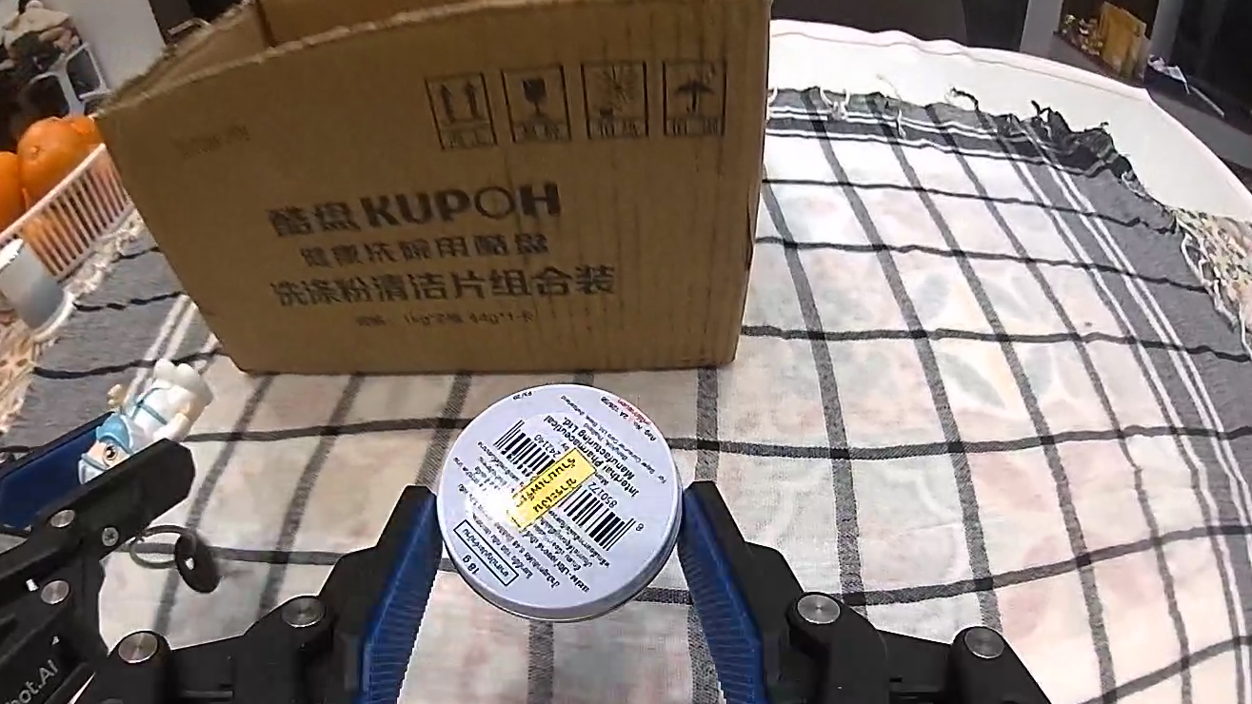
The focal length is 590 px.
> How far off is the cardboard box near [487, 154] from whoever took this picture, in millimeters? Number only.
164
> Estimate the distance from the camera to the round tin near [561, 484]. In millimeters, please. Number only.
112
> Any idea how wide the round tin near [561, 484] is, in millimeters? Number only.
47
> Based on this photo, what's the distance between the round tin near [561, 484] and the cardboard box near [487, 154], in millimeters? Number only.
100
